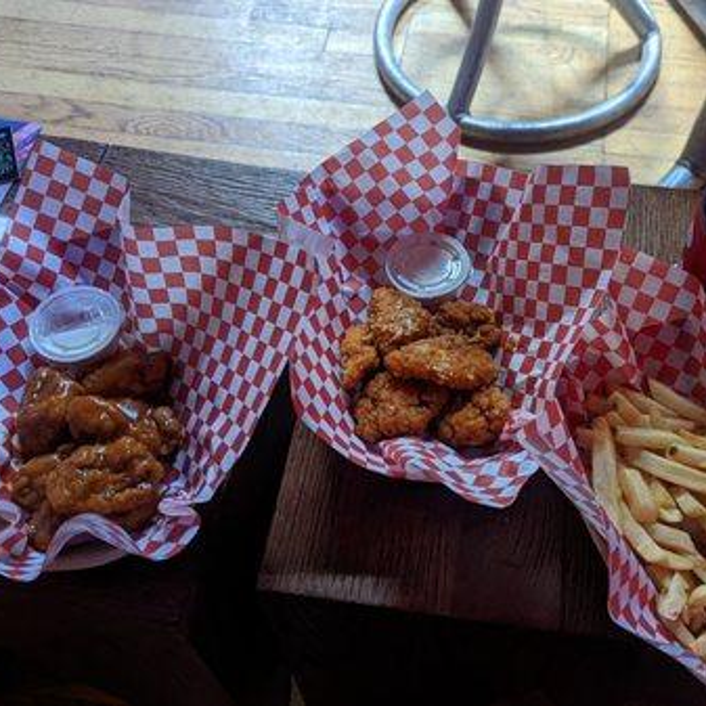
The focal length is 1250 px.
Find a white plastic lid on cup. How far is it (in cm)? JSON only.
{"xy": [76, 325], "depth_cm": 82.8}
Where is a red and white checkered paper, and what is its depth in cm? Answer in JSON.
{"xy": [166, 311], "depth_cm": 82.6}
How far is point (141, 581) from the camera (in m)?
0.754
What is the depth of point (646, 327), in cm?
81.2
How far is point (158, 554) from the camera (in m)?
0.733
